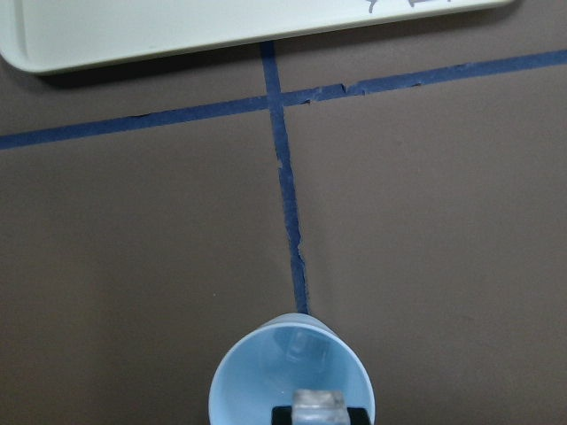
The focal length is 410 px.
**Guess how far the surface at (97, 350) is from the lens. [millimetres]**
approx. 279 mm

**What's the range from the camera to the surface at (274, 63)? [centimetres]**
approx. 28.5 cm

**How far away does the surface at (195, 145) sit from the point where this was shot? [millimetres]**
approx. 284 mm

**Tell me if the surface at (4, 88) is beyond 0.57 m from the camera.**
no

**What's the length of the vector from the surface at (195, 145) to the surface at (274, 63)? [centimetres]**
approx. 7.9 cm

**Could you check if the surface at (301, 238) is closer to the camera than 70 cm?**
yes

